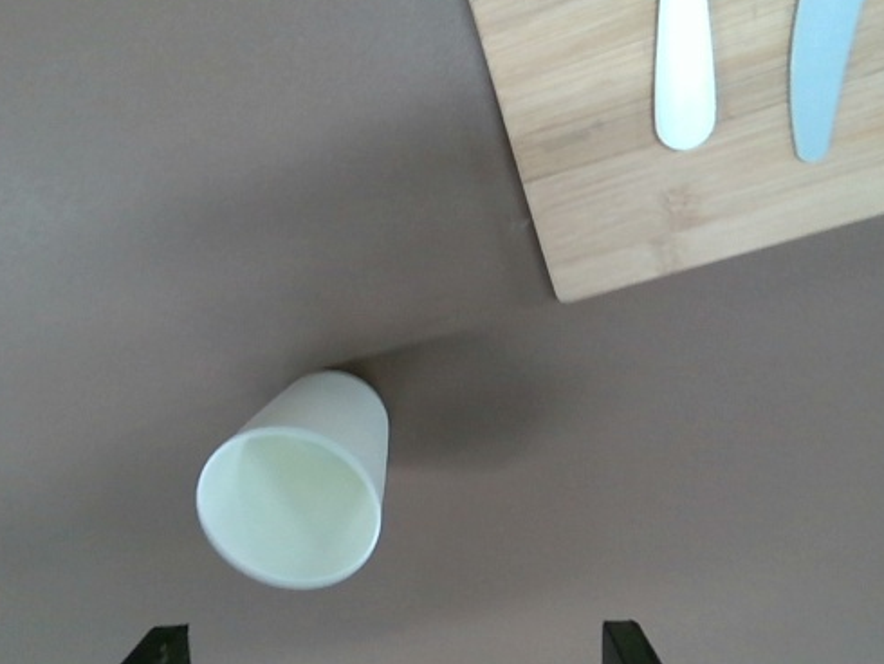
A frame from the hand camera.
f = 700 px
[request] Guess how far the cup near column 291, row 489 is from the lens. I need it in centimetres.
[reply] 33.4
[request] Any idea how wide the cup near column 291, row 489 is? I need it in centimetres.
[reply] 7.4
